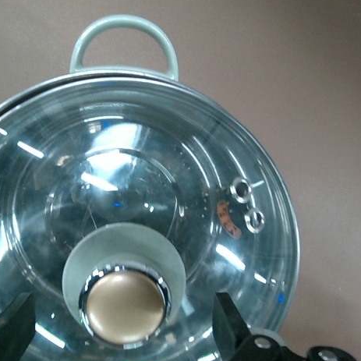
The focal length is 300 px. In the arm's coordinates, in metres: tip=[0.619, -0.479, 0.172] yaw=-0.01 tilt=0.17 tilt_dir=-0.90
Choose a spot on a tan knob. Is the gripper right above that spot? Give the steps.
Tan knob: at (126, 307)
Where the gripper would land: (124, 299)
Offset right in the image ≈ 0.000 m
Offset up in the image ≈ 0.010 m, after correcting for the viewing angle (in raw pixels, the point is below the landing spot)
Image right, in the arm's axes = (cos(yaw), sin(yaw)) = (cos(-0.01), sin(-0.01)) = (1.000, -0.010)
Image up, in the arm's axes = (-sin(yaw), cos(yaw)) = (0.010, 1.000)
Move = offset right × image right + offset up × image up = 0.000 × (1.000, -0.010) + 0.010 × (0.010, 1.000) = (0.000, 0.010) m
Target = tip + move = (0.619, -0.479) + (0.000, 0.010) = (0.619, -0.469) m
Distance to move = √(0.000² + 0.010²) = 0.010 m
Lined up (within 0.02 m)? 0.010 < 0.02, so yes
